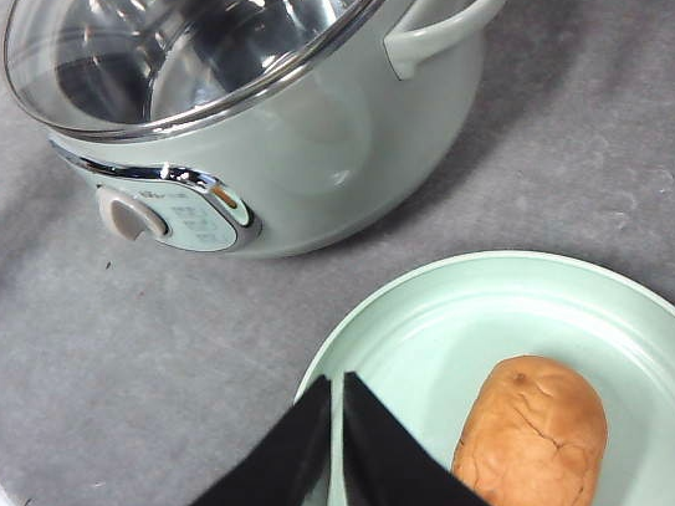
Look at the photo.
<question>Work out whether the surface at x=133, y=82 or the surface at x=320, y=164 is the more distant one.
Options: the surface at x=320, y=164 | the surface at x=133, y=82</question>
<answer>the surface at x=133, y=82</answer>
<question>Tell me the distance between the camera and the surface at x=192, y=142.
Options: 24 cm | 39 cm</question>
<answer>24 cm</answer>
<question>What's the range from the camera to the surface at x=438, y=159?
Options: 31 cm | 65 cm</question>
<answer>31 cm</answer>
